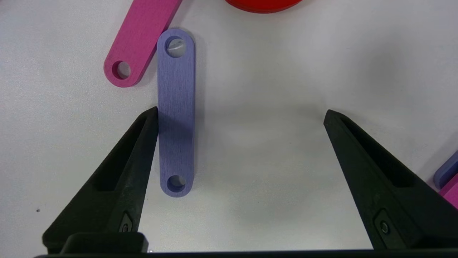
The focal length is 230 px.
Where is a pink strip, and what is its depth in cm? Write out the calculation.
Location: (151, 13)
Edge pixels: (120, 28), (155, 46)
Size in the image = √((155 − 120)² + (46 − 28)²) = 39 px
Physical size ≈ 1.6 cm
Distance from the camera = focal length × physical size ÷ size in the image = 230 × 1.6 ÷ 39 = 9.4 cm
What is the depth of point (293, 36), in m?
0.10
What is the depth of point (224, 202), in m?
0.12
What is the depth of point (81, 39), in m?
0.10
